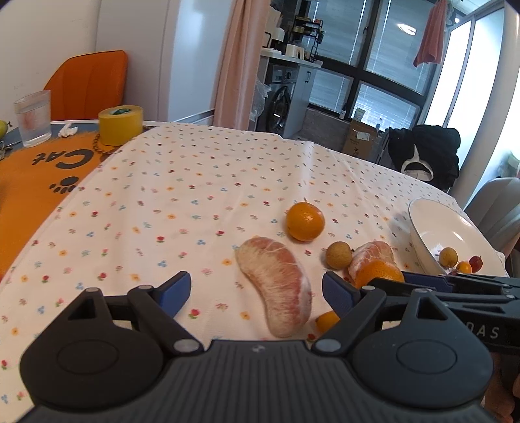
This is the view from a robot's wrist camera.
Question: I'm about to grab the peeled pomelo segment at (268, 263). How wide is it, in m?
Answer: 0.04 m

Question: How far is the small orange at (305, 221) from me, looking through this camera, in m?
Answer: 0.22 m

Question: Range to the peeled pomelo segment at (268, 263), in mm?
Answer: 189 mm

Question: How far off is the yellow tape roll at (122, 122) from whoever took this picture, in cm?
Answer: 32 cm

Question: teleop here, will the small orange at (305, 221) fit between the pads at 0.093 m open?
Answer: yes

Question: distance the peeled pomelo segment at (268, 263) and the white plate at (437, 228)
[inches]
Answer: 11 in

